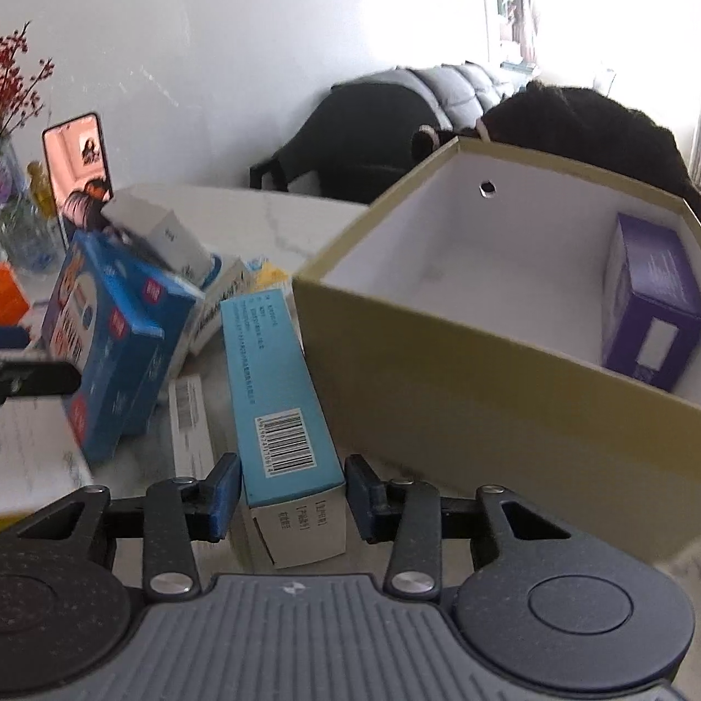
gripper opening for the long light-blue carton: 3 cm
the long light-blue carton/the pale table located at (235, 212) farther from lens: The pale table
